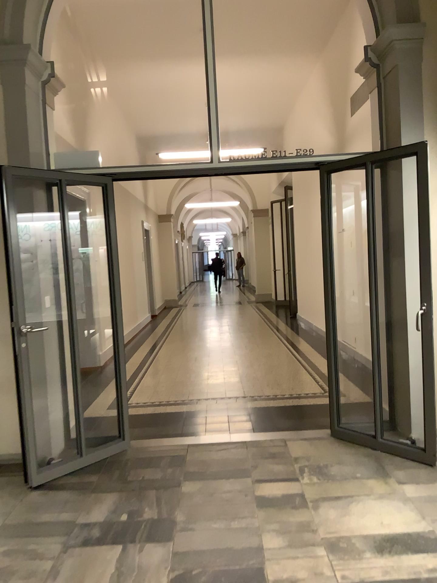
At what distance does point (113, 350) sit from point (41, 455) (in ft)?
2.96

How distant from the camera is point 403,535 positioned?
246 centimetres

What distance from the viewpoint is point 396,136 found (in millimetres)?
3607

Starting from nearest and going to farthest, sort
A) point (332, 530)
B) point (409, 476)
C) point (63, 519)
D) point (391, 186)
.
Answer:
point (332, 530), point (63, 519), point (409, 476), point (391, 186)

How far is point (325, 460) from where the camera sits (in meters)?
3.37

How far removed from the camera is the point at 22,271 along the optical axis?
11.0ft

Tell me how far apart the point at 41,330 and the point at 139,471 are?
126cm

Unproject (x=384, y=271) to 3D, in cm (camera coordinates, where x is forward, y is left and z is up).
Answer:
(359, -122, 14)

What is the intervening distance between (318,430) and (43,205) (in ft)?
9.13

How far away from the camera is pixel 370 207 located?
3.42 metres

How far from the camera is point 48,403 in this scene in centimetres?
362

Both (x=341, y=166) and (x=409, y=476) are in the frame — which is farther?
(x=341, y=166)

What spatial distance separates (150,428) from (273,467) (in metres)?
1.31

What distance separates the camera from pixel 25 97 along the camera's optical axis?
3559 mm

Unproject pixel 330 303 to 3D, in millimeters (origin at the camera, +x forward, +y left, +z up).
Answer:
(3809, -867, -103)

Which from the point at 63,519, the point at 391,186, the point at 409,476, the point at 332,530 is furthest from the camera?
the point at 391,186

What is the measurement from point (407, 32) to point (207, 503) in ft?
11.5

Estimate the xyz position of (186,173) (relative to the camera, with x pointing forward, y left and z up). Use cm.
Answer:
(379, 26, 91)

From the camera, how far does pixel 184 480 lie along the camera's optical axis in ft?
10.4

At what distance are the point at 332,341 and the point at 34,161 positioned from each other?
2.65 metres

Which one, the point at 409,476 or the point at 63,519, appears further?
the point at 409,476

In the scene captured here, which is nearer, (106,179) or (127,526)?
(127,526)

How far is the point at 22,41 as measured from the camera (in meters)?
3.55
